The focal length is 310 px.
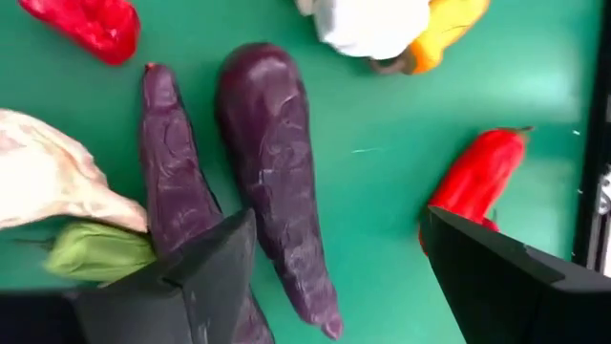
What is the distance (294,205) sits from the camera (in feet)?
0.489

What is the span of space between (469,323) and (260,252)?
0.119 metres

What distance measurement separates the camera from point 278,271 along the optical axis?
0.160m

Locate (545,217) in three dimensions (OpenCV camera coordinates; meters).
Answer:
(0.283, 0.052, 0.361)

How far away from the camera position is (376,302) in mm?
232

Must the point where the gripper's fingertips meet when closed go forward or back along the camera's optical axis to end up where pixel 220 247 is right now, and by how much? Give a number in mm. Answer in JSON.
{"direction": "back", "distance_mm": 34}

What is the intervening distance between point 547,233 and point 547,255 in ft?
1.271

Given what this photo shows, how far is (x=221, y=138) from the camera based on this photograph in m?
0.157

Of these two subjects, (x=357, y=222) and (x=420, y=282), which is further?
(x=420, y=282)

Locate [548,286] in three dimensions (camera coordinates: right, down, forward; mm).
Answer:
(45, 21, 57)

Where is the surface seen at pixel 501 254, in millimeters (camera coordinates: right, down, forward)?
(44, 18, 69)

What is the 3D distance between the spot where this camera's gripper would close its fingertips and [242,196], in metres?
0.062

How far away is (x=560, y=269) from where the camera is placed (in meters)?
0.063

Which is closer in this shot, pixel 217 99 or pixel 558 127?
pixel 217 99

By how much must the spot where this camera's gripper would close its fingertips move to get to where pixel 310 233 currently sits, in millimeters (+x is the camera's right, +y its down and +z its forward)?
(-8, 12, 49)

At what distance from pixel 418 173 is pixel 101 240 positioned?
0.673ft

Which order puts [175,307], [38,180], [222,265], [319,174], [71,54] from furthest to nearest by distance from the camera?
1. [319,174]
2. [71,54]
3. [38,180]
4. [222,265]
5. [175,307]

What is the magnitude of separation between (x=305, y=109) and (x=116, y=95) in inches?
3.21

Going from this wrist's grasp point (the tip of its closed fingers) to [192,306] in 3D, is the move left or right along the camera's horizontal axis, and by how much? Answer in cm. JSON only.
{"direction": "left", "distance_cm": 3.3}

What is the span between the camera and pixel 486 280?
0.241ft

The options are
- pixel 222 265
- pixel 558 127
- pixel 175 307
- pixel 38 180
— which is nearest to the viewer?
pixel 175 307

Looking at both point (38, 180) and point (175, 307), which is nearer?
point (175, 307)

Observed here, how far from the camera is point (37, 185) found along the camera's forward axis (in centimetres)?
10.1

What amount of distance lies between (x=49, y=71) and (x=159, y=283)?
0.368 ft

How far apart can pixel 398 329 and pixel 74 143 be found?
24.9 centimetres

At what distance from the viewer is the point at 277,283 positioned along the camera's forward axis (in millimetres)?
187

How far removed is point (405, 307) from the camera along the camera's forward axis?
249 millimetres
